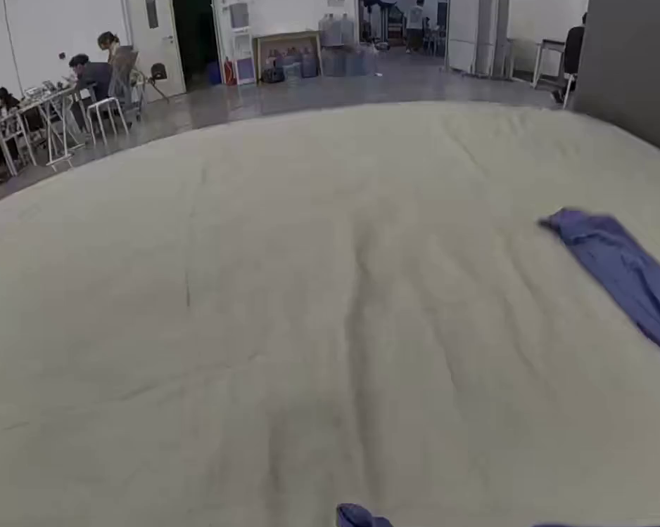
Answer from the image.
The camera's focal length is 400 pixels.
Pixel (634, 333) and pixel (366, 126): which of them is farther from the lens?
=> pixel (366, 126)
Pixel (438, 270) and pixel (209, 107): which of them is farther from the lens?
=> pixel (209, 107)
Pixel (99, 133) and pixel (532, 440): which of them is farther from the lens?
=> pixel (99, 133)
